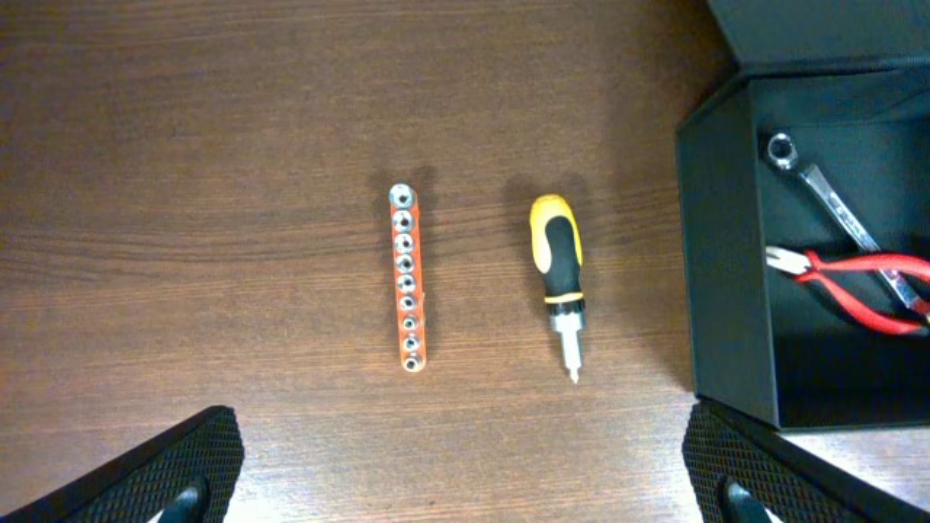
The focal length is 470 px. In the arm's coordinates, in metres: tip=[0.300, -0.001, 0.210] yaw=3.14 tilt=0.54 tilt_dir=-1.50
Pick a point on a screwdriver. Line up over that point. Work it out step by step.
Screwdriver: pixel (554, 227)
Spot straight below the gripper: (479, 341)
Offset right in the image ≈ 0.046 m
Offset up in the image ≈ 0.072 m
Image right, in the arm's axes = (cos(yaw), sin(yaw)) = (cos(3.14), sin(3.14)) = (-1.000, 0.002)
Image up, in the arm's axes = (-sin(yaw), cos(yaw)) = (-0.002, -1.000)
Move = offset right × image right + offset up × image up = 0.046 × (-1.000, 0.002) + 0.072 × (-0.002, -1.000) = (-0.046, -0.072) m
Target = tip + move = (0.300, -0.001) + (-0.046, -0.072) = (0.254, -0.073) m
Distance to move = √((-0.046)² + (-0.072)²) = 0.085 m
Lined up before moving (within 0.02 m)? 0.085 ≥ 0.02, so no
